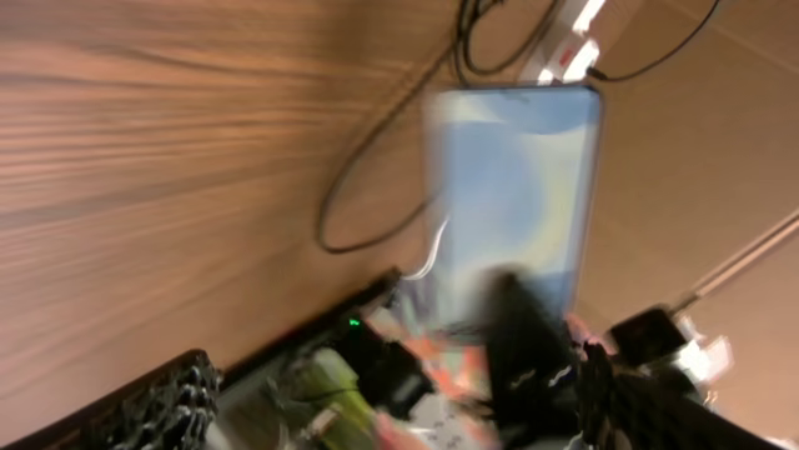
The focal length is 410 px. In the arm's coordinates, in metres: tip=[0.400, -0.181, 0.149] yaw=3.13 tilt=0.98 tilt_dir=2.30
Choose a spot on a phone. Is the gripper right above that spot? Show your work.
Phone: at (514, 148)
Spot straight below the gripper: (92, 43)
Gap right in the image ≈ 0.124 m
Gap up in the image ≈ -0.068 m
Image right, in the arm's axes = (cos(yaw), sin(yaw)) = (cos(3.13), sin(3.13)) = (-1.000, 0.012)
Image up, in the arm's axes = (-sin(yaw), cos(yaw)) = (-0.012, -1.000)
Move = gap right × image right + gap up × image up = 0.124 × (-1.000, 0.012) + (-0.068) × (-0.012, -1.000) = (-0.123, 0.069) m
Target = tip + move = (0.400, -0.181) + (-0.123, 0.069) = (0.277, -0.112) m
Length of the move = √((-0.123)² + 0.069²) = 0.141 m
Lined up (within 0.02 m)? 0.141 ≥ 0.02, so no
